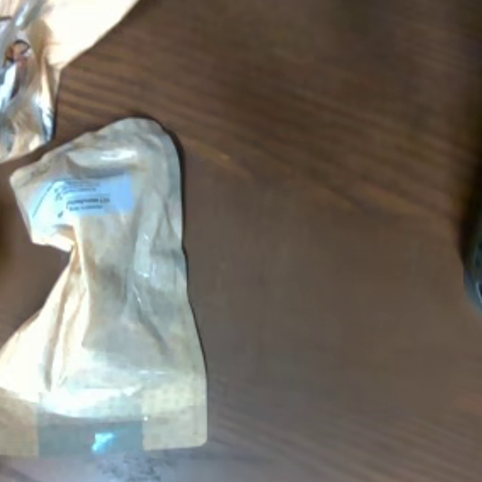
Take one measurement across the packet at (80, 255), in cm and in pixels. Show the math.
Physical size ~ 20.7 cm
Edges: (75, 140), (90, 452)
Size in pixels = sqrt((90 - 75)**2 + (452 - 140)**2) = 312 px
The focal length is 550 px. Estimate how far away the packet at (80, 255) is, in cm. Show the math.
Distance = focal length * physical size / size in pixels = 550 * 20.7 / 312 = 36.5 cm
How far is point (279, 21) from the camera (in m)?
0.392
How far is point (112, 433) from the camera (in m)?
0.370
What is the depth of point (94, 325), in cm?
34.0
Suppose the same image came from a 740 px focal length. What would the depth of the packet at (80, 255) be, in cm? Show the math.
Distance = focal length * physical size / size in pixels = 740 * 20.7 / 312 = 49.1 cm
